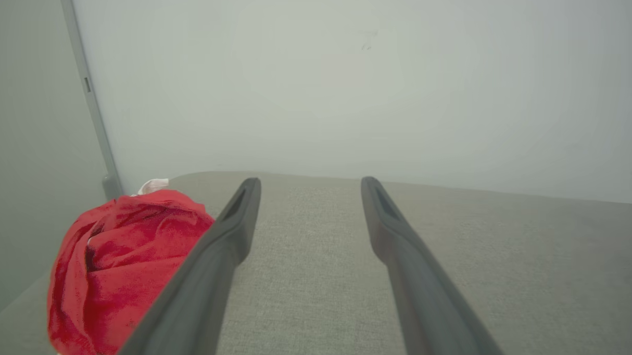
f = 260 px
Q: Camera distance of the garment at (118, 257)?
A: 251 mm
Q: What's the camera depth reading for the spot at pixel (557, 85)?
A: 539 mm
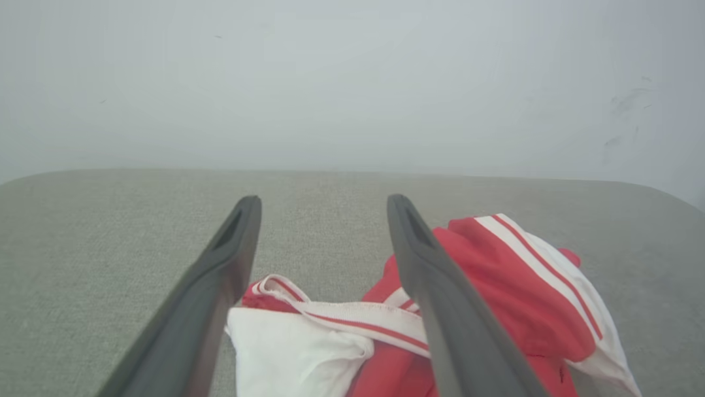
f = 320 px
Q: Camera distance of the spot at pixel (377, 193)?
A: 431 mm
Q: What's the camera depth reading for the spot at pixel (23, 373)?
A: 191 mm
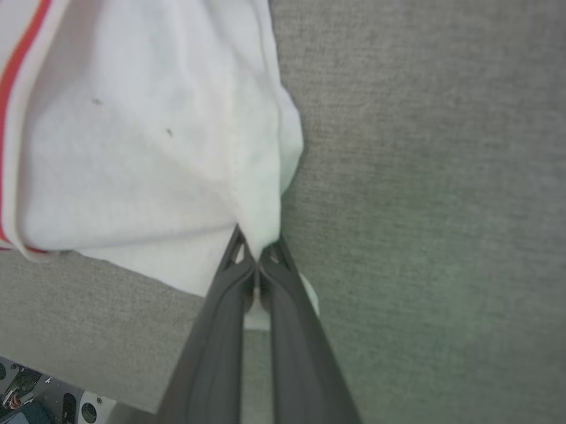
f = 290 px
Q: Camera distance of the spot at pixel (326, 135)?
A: 93 mm
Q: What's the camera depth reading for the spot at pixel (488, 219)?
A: 91 mm
